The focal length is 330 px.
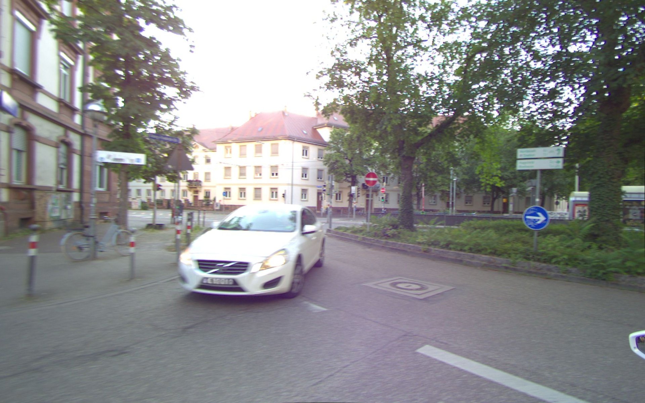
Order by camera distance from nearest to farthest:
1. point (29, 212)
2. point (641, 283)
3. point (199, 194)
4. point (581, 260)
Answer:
point (641, 283) < point (581, 260) < point (29, 212) < point (199, 194)

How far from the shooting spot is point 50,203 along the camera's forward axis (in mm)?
13117

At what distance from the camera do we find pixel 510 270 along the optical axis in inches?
317

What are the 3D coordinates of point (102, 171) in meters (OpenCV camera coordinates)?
(-12.75, -1.77, 18.94)

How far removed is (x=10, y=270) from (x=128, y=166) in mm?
4516

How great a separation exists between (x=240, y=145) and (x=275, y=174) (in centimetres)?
748

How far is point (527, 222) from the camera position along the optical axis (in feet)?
28.4

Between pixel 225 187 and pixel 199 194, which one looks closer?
pixel 225 187

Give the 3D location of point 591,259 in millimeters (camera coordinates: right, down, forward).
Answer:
(5799, 1164, 7201)

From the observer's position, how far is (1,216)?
1068cm

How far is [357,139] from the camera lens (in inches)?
631

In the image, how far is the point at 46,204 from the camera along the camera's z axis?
1286cm

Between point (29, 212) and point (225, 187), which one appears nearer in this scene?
point (29, 212)

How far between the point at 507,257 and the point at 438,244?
225cm

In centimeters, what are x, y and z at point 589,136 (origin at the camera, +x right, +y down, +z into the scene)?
(756, -186, 945)

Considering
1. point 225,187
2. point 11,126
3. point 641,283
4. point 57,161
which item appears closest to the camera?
point 641,283

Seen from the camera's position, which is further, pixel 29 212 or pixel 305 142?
pixel 305 142

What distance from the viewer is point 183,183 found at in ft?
199

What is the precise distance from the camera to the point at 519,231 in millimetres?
10472

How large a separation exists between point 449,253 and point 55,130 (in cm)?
1675

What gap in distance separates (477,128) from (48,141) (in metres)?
17.6

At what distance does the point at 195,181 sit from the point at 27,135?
47.7 meters

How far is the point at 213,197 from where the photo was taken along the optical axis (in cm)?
5058
